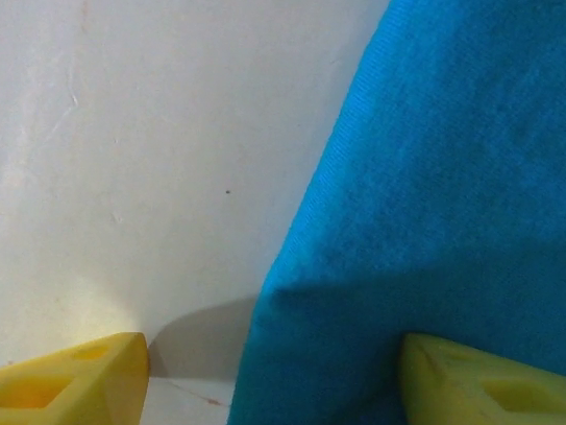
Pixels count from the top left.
Let me know the depth of the spot at (469, 173).
The camera is 83 mm from the spot at (469, 173).
Give the depth of the spot at (449, 268) relative to the camera.
Approximately 87 mm.
Find the distance between the spot at (34, 164) and the camera.
Looks like 81 mm.
Depth of the spot at (540, 331) from the viewer?
About 92 mm from the camera.
For this image, determine the depth of the spot at (192, 41).
77 mm, roughly.
